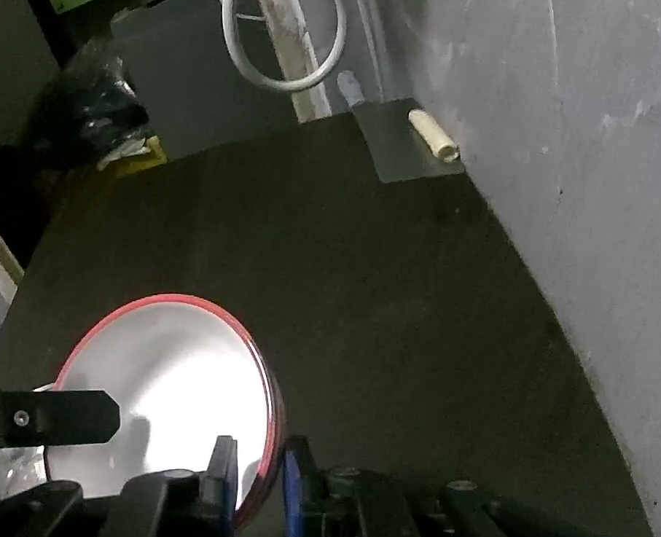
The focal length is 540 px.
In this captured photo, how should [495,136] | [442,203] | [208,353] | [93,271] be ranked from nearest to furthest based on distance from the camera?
[208,353], [495,136], [442,203], [93,271]

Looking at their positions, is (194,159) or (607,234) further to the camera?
(194,159)

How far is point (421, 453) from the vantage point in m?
0.286

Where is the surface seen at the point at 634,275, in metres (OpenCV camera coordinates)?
(0.145, 0.000, 0.229)

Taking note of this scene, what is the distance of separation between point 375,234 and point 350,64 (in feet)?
1.587

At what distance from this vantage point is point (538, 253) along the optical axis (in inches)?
14.10

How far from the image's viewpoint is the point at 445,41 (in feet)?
1.403

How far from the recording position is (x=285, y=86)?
759 mm

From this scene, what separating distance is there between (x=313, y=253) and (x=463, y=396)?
186 millimetres

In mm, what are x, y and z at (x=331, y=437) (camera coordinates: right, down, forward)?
(2, 98, 307)

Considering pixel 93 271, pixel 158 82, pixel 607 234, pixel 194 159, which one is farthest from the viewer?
pixel 158 82

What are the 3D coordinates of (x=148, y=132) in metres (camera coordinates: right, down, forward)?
(-0.596, -0.466, 1.707)

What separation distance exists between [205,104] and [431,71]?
2.772ft

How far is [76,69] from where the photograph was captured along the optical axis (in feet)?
5.580

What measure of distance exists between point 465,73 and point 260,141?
299 mm

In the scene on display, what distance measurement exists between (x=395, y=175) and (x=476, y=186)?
0.078 m

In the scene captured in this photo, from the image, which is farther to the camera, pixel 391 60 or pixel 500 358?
pixel 391 60

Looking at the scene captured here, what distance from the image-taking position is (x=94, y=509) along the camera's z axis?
7.7cm

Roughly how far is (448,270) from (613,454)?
0.600 feet

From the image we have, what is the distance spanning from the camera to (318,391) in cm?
33.6

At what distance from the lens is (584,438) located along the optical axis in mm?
269

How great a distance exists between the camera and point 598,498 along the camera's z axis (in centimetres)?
24.0
